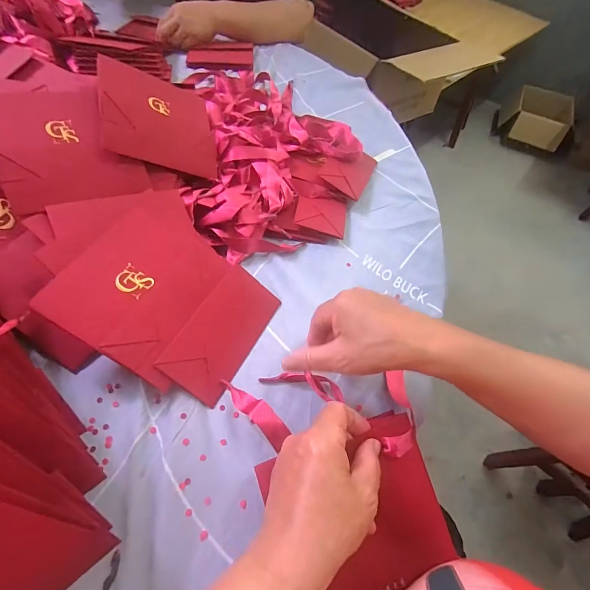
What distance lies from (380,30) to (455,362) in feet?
5.254

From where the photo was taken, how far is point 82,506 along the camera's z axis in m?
0.239

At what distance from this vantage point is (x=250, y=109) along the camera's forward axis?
61.1 centimetres

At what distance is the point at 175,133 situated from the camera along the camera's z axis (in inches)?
17.49

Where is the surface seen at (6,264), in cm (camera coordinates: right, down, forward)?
(-29.4, -3.1, 34.4)

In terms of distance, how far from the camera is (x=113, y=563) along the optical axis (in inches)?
9.91

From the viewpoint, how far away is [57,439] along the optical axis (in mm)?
246

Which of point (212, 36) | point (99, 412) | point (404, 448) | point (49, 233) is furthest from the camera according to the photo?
point (212, 36)

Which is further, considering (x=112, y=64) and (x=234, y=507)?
(x=112, y=64)

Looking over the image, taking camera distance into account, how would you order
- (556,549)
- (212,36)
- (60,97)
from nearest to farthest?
1. (60,97)
2. (212,36)
3. (556,549)

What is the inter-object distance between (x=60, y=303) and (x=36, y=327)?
0.062 meters

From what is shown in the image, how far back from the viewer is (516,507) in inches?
41.76

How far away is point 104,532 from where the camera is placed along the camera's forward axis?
259 millimetres

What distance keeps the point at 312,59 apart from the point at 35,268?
2.465ft

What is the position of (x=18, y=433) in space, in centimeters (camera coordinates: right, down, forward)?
(-18.0, 9.0, 21.9)

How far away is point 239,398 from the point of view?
0.309 meters

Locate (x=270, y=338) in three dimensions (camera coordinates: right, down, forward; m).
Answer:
(-0.026, 0.047, 0.370)

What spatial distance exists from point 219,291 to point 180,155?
212 millimetres

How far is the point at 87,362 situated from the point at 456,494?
3.798ft

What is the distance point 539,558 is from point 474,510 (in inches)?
7.96

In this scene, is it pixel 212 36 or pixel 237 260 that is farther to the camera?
pixel 212 36

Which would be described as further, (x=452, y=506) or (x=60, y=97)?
(x=452, y=506)

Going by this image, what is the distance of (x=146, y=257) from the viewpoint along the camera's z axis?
34.3cm
